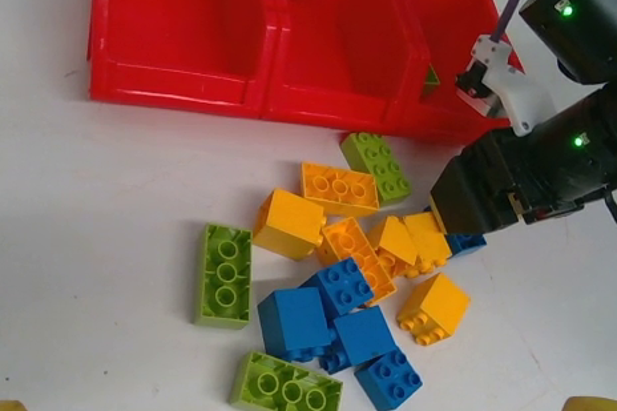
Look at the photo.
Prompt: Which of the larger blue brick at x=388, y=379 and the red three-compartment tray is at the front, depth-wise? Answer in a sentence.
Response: The larger blue brick is closer to the camera.

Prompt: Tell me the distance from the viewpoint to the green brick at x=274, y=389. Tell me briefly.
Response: About 12.1 inches.

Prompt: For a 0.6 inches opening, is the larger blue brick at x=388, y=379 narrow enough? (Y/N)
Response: N

